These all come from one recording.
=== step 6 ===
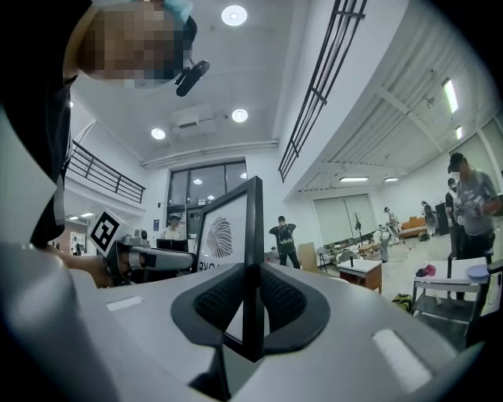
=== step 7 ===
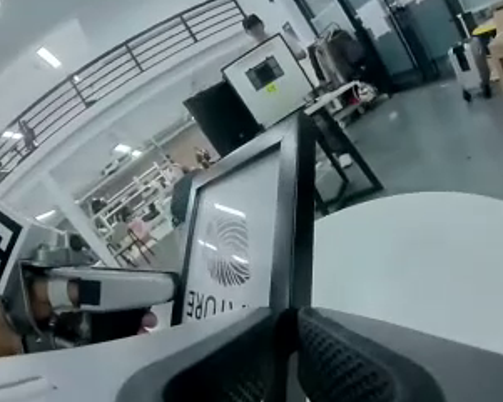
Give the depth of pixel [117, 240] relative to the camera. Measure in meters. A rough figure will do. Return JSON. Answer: {"estimate_m": 4.6}
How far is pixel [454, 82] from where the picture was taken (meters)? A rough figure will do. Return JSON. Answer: {"estimate_m": 2.5}
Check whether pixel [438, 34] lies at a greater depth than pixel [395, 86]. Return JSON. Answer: {"estimate": false}
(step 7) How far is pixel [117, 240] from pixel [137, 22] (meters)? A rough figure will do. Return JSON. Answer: {"estimate_m": 4.5}
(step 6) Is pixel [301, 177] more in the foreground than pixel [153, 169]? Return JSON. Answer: {"estimate": true}
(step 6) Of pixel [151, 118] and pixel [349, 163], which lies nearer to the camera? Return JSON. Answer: {"estimate": "pixel [349, 163]"}
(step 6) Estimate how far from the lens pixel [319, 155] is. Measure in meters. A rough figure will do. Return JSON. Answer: {"estimate_m": 1.9}
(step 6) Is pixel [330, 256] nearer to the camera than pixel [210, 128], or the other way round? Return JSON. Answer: {"estimate": "pixel [330, 256]"}
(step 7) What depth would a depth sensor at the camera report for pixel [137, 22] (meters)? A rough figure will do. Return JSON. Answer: {"estimate_m": 4.5}
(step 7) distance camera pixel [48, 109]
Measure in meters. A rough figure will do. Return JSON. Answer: {"estimate_m": 4.5}
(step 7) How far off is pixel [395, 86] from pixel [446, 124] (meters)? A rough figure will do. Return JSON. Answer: {"estimate_m": 2.3}
